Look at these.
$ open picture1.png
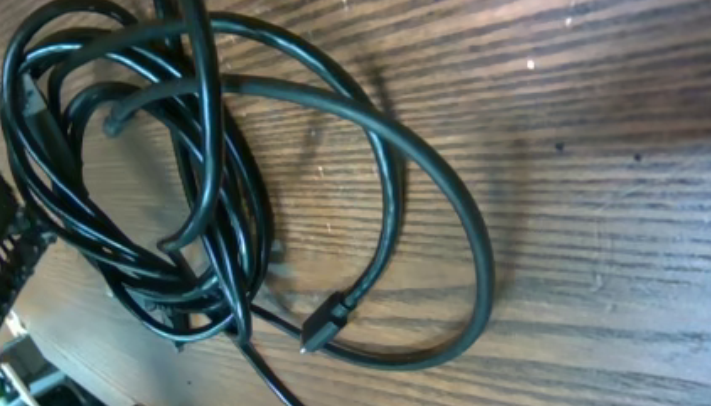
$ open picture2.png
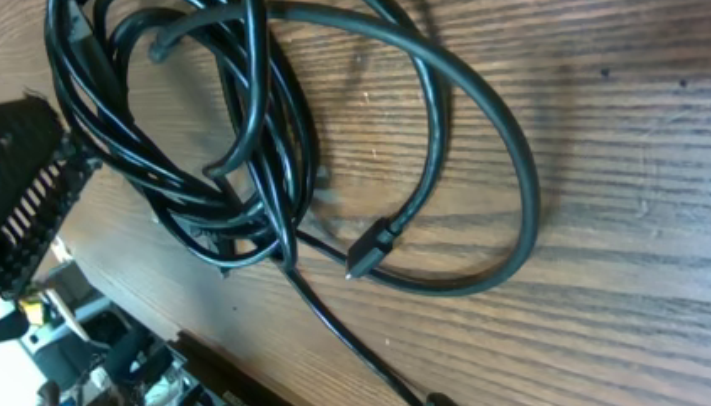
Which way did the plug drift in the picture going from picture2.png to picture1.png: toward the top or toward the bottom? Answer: toward the bottom
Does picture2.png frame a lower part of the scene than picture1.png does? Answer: yes
